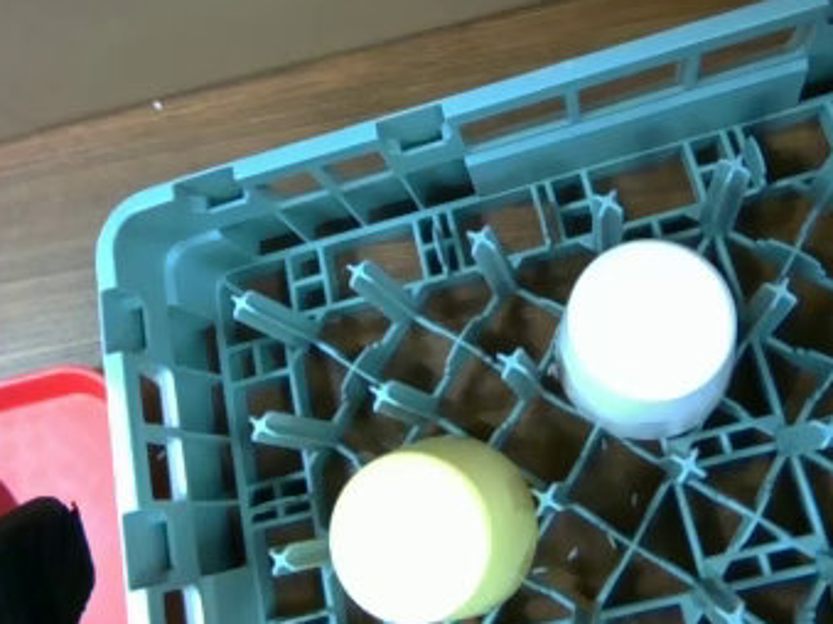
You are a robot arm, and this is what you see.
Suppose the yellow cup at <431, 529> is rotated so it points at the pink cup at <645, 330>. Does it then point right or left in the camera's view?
right
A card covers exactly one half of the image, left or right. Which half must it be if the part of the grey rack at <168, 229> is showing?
right
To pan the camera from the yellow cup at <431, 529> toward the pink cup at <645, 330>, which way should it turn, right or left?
right
